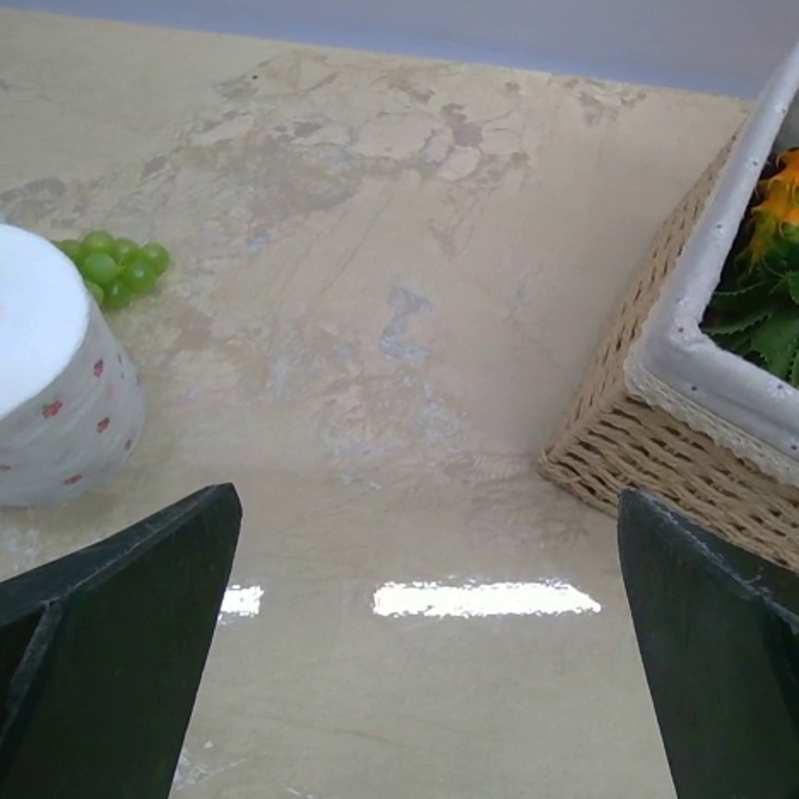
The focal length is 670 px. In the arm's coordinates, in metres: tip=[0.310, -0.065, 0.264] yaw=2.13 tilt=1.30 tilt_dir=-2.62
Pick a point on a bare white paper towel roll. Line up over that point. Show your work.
Bare white paper towel roll: at (24, 396)
Where the gripper would land: (371, 635)
Offset right in the picture ~ -0.156 m
Offset up in the picture ~ 0.079 m
Picture right, in the arm's axes = (cos(yaw), sin(yaw)) = (cos(2.13), sin(2.13)) = (-0.531, 0.848)
Picture up, in the arm's axes = (-sin(yaw), cos(yaw)) = (-0.848, -0.531)
Move = offset right * picture right + offset up * picture up = -0.156 * (-0.531, 0.848) + 0.079 * (-0.848, -0.531) = (0.016, -0.174) m
New position = tip + move = (0.310, -0.065) + (0.016, -0.174) = (0.326, -0.239) m
Length of the move = sqrt(0.016**2 + (-0.174)**2) = 0.175 m
Lined up to begin with (within 0.02 m)? 0.175 >= 0.02, so no
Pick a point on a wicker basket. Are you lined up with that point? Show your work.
Wicker basket: at (613, 443)
Where the gripper would land: (371, 635)
Offset right in the picture ~ 0.119 m
Offset up in the picture ~ 0.092 m
Picture right, in the arm's axes = (cos(yaw), sin(yaw)) = (cos(2.13), sin(2.13)) = (-0.531, 0.848)
Picture up, in the arm's axes = (-sin(yaw), cos(yaw)) = (-0.848, -0.531)
Move = offset right * picture right + offset up * picture up = 0.119 * (-0.531, 0.848) + 0.092 * (-0.848, -0.531) = (-0.141, 0.052) m
New position = tip + move = (0.310, -0.065) + (-0.141, 0.052) = (0.169, -0.013) m
Length of the move = sqrt((-0.141)**2 + 0.052**2) = 0.150 m
Lined up (within 0.02 m)? 0.150 >= 0.02, so no
